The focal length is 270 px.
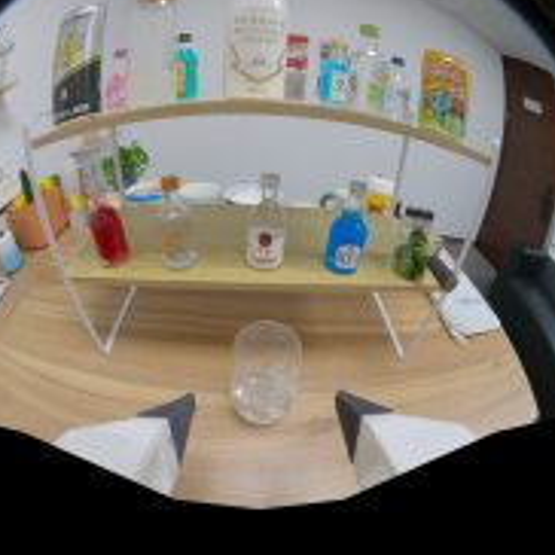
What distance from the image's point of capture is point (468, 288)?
53.4 centimetres

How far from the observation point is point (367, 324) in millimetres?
448

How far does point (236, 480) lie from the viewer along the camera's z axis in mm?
233

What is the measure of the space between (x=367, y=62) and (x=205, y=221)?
0.960 feet

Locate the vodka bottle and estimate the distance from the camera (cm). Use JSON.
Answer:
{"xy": [266, 230], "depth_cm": 24.9}

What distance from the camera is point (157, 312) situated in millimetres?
427

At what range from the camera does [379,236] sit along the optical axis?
37.3 cm

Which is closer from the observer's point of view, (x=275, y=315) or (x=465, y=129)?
(x=465, y=129)

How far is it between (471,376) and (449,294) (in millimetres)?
205

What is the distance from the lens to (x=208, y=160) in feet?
6.14

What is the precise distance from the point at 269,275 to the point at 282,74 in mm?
194

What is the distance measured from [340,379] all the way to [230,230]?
0.854ft

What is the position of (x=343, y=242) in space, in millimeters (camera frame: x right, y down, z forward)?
(67, -35, 264)

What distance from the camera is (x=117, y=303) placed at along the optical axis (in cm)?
43.0

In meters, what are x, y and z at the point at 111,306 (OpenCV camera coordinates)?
(-0.304, 0.056, 0.421)

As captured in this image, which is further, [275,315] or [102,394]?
[275,315]

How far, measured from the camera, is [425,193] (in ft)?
7.03

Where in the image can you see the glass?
(266, 370)

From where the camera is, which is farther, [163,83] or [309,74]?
[309,74]
